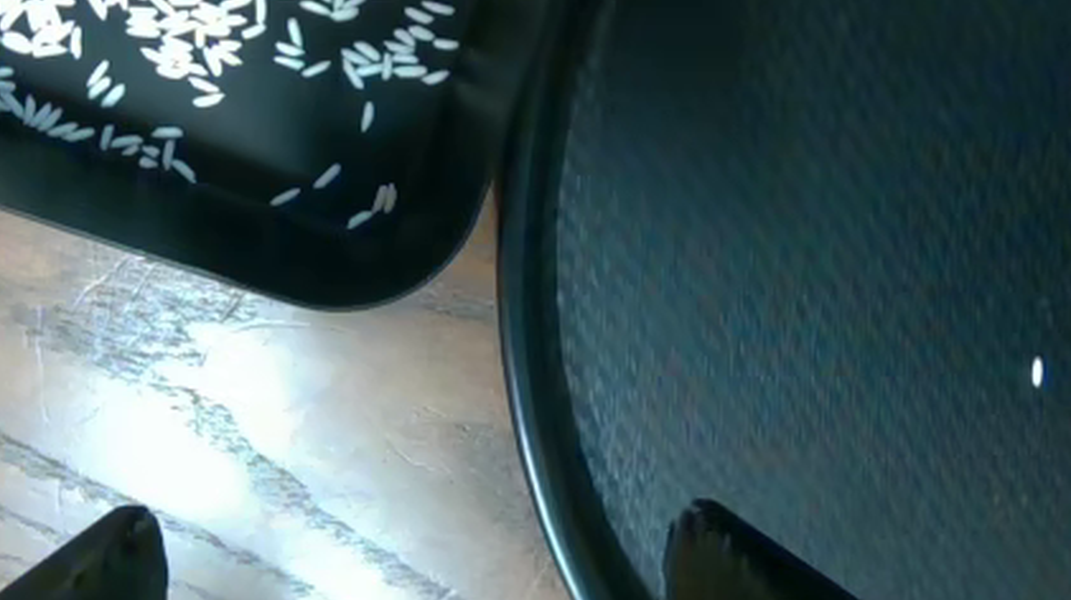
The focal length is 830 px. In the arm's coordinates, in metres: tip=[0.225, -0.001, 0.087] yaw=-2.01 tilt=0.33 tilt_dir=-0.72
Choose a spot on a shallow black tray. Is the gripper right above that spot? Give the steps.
Shallow black tray: at (337, 268)
Spot straight below the gripper: (371, 339)
Error right in the picture ~ -0.008 m
Error up in the picture ~ 0.019 m
Picture right, in the arm's axes = (cos(yaw), sin(yaw)) = (cos(-2.01), sin(-2.01)) = (-0.425, -0.905)
Picture up, in the arm's axes = (-sin(yaw), cos(yaw)) = (0.905, -0.425)
Move = error right * picture right + error up * picture up = -0.008 * (-0.425, -0.905) + 0.019 * (0.905, -0.425) = (0.021, -0.001) m
Target = tip + move = (0.225, -0.001) + (0.021, -0.001) = (0.246, -0.002) m
Length of the move = sqrt(0.021**2 + (-0.001)**2) = 0.021 m
Lined up (within 0.02 m)? 0.021 >= 0.02, so no
